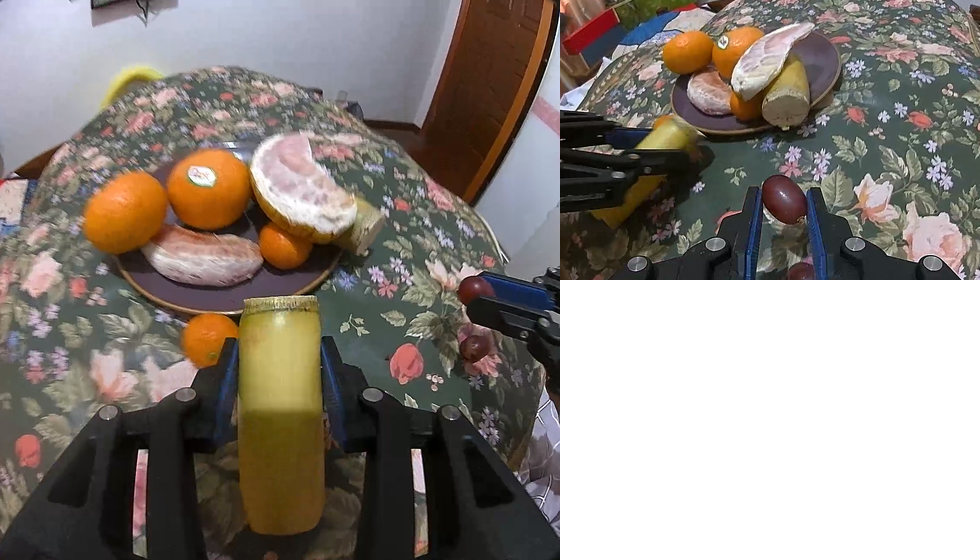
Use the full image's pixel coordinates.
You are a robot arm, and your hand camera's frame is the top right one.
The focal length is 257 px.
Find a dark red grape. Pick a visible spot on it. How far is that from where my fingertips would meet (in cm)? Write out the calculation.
Where the fingertips would meet: at (783, 204), depth ≈ 12.9 cm
Dark red grape: at (784, 198), depth ≈ 10.8 cm
Forward = object depth - fingertip depth = 10.8 - 12.9 = -2.1 cm
Right of the fingertips ≈ 0.0 cm
Down from the fingertips ≈ -0.9 cm
Straight-line distance = sqrt(forward^2 + right^2 + down^2) = sqrt((-2.1)^2 + 0.0^2 + (-0.9)^2) = 2.3 cm
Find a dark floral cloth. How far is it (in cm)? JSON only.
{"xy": [933, 107], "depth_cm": 21.5}
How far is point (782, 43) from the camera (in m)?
0.216
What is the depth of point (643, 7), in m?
1.301
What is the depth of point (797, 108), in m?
0.184
